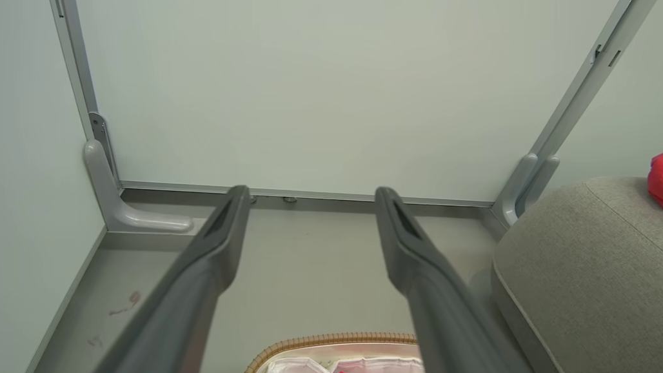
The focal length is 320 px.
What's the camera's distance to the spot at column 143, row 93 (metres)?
0.543 m
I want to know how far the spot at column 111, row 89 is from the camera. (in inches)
20.7 in
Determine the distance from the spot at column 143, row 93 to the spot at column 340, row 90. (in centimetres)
37.3 cm
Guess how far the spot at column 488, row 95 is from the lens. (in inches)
27.0 in
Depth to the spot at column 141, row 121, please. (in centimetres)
57.4 cm
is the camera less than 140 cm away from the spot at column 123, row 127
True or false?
true
